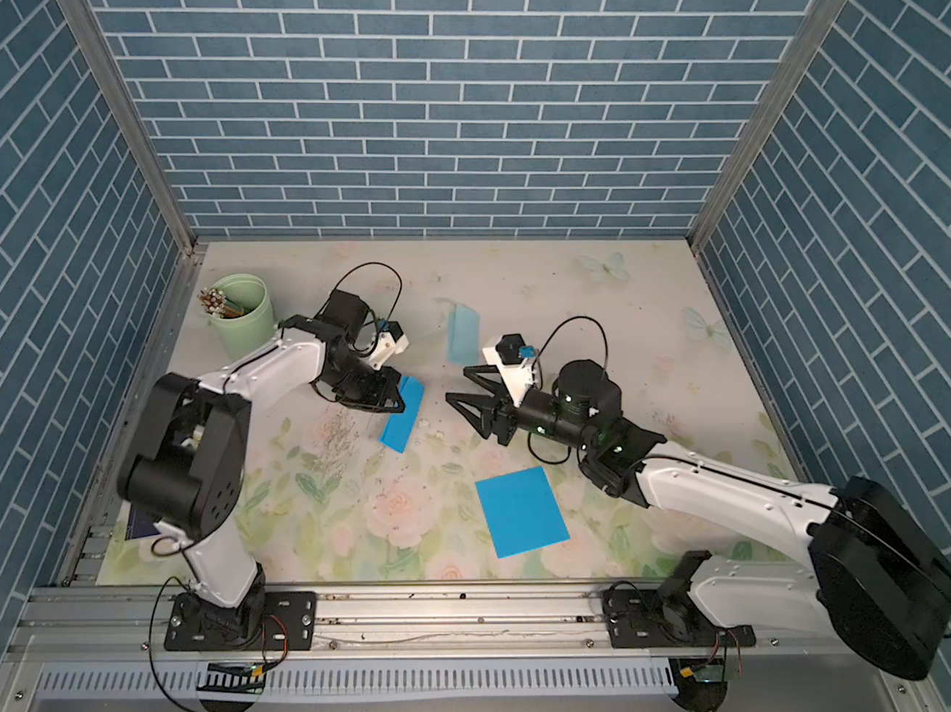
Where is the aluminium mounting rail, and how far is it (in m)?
(533, 617), 0.760 m
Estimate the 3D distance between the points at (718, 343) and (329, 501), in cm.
80.2
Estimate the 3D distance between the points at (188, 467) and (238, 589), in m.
0.25
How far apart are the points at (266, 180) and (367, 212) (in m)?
0.23
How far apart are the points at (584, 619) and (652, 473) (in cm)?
32.9
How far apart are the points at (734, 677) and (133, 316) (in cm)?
113.2
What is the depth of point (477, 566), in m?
0.81
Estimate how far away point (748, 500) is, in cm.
50.7
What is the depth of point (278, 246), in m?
1.22
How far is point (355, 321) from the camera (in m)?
0.79
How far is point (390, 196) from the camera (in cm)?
117.0
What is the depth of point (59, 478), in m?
0.83
